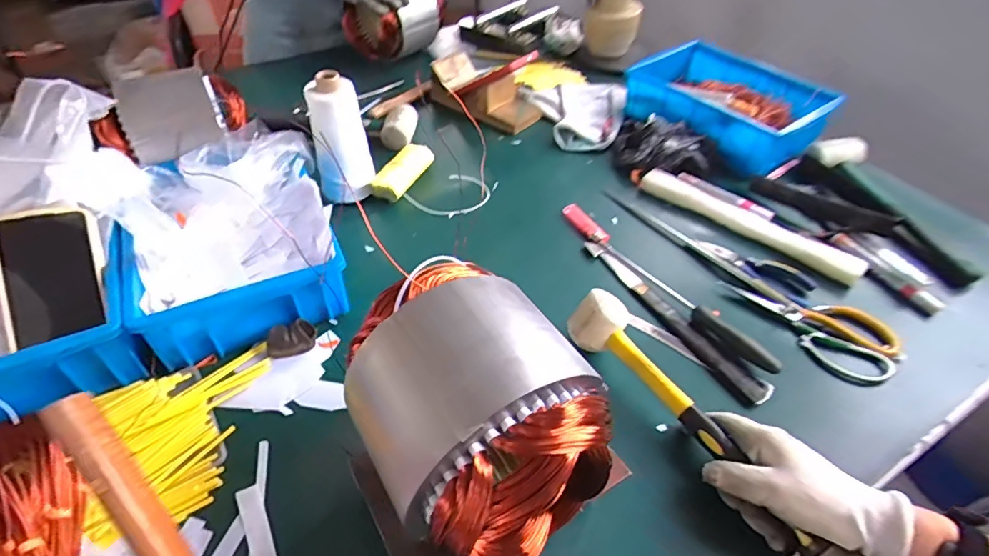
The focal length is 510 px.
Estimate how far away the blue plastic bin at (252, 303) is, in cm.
58.6
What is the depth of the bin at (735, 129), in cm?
86.0
